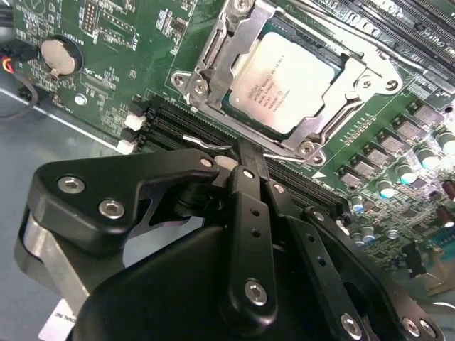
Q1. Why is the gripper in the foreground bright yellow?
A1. The gripper isn't yellow; it is black with silver screws.

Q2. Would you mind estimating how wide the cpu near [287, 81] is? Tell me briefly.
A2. It's about 4.5 cm across.

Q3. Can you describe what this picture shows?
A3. A black robotic gripper reaches over a green computer motherboard with a processor held in a metal socket frame.

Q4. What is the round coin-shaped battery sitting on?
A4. The green circuit board

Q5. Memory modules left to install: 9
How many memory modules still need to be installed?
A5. 9 modules

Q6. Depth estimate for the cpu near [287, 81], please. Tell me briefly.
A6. 14.0 cm from the camera.

